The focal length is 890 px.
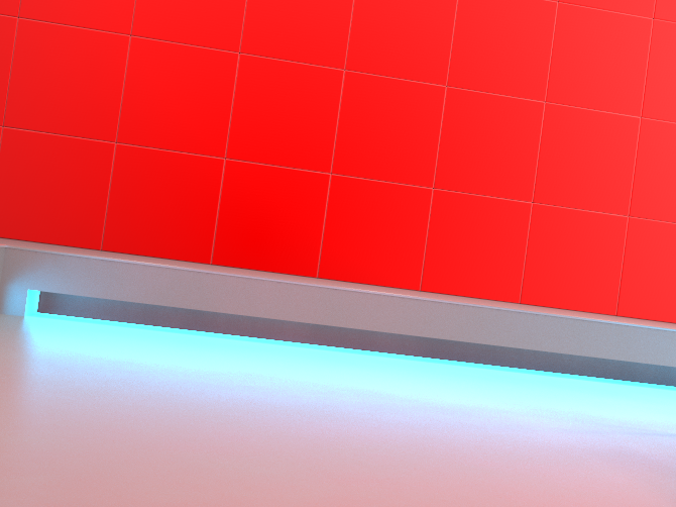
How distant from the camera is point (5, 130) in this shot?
4114mm

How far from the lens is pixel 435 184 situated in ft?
14.1

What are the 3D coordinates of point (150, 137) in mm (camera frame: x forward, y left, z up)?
(4175, 863, 535)

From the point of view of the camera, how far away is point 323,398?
2352 millimetres

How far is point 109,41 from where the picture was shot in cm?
415

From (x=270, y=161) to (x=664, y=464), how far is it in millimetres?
2614

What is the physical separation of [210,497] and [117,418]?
0.53m

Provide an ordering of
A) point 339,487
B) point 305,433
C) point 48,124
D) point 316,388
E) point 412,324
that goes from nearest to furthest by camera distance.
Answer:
1. point 339,487
2. point 305,433
3. point 316,388
4. point 412,324
5. point 48,124

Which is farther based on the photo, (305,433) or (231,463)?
(305,433)

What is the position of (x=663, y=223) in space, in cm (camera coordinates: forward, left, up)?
(441, -163, 15)

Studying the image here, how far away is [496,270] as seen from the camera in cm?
433

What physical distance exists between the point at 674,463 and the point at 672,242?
258cm

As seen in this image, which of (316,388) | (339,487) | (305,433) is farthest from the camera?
(316,388)

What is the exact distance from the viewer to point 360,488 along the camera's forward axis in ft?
4.89

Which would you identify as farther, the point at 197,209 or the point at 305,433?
the point at 197,209

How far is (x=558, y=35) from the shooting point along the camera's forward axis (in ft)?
14.3

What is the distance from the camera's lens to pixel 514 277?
434 cm

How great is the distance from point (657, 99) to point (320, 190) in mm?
1753

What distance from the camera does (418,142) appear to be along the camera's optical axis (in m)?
4.29

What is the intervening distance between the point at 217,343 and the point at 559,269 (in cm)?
190

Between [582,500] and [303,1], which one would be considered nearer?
[582,500]

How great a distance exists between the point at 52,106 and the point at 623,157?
2.73 metres

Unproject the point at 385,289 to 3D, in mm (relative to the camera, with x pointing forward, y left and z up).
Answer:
(3952, -213, -158)
